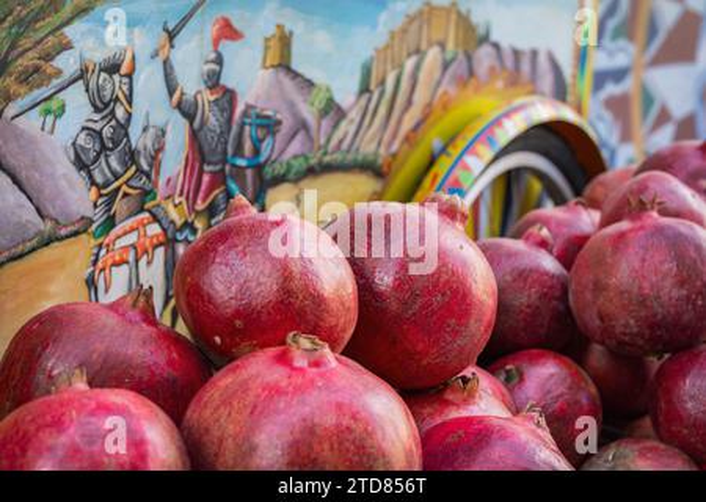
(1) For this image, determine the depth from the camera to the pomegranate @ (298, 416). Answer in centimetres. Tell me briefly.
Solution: 58.9 cm or so.
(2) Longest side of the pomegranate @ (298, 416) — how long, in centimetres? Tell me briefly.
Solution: around 9.6 cm
